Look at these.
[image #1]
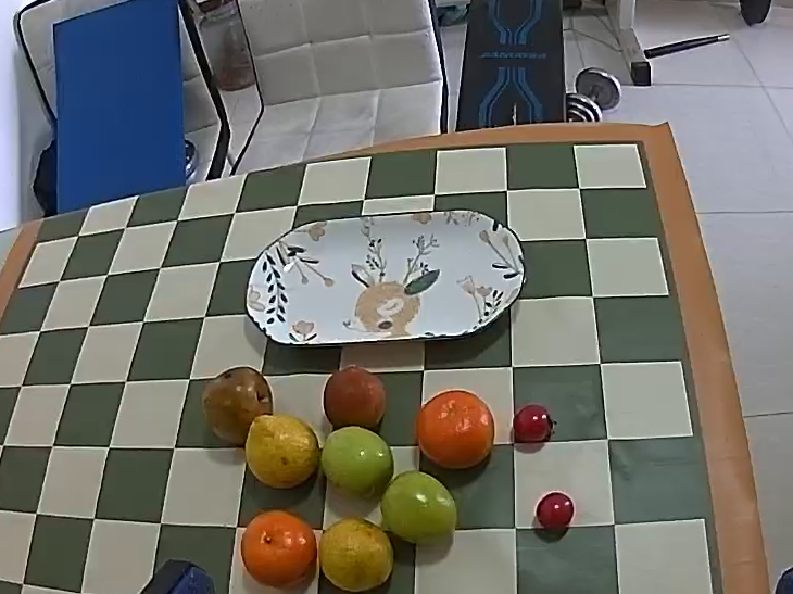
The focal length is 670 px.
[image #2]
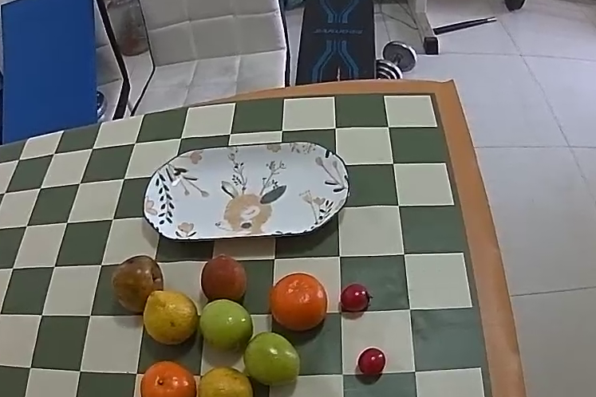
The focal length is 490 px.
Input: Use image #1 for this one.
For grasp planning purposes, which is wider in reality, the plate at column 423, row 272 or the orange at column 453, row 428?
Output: the plate
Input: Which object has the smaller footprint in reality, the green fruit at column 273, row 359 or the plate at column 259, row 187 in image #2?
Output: the green fruit
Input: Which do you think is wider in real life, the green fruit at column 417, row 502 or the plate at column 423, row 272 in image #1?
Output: the plate
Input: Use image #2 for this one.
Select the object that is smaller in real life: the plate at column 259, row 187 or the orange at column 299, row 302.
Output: the orange
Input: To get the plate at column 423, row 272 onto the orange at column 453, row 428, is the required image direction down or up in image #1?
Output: down
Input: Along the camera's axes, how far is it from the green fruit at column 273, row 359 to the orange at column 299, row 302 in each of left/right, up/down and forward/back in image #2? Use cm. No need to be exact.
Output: right 3 centimetres, then up 6 centimetres, then forward 4 centimetres
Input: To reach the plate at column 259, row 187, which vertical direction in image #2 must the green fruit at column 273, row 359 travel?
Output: up
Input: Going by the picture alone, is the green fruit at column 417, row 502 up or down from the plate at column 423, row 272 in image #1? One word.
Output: down
